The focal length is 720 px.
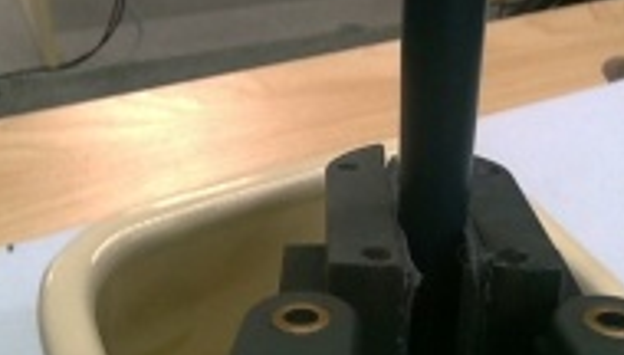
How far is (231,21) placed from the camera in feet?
5.744

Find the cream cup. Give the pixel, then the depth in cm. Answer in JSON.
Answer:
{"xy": [96, 304], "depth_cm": 10.5}

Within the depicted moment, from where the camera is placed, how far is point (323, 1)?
1.849 meters

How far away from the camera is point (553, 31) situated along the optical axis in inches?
17.60

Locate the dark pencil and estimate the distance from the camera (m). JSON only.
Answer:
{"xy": [448, 21], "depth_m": 0.078}

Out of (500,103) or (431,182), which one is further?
(500,103)

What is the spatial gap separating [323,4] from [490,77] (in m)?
1.492

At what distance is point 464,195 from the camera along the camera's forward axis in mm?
86

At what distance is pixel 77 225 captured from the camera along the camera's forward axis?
284mm

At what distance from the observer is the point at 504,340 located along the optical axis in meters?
0.079

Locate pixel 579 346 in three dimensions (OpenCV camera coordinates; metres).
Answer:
(0.026, 0.017, 0.068)

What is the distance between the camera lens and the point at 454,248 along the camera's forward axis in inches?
3.42

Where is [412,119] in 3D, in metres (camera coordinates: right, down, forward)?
(0.012, -0.007, 0.083)

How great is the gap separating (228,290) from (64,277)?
36 millimetres

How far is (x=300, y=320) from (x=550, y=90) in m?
0.352

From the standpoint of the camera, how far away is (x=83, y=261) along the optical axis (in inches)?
4.22

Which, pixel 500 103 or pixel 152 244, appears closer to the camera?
pixel 152 244

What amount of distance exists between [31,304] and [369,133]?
17.9cm

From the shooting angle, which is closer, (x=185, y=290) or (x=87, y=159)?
(x=185, y=290)
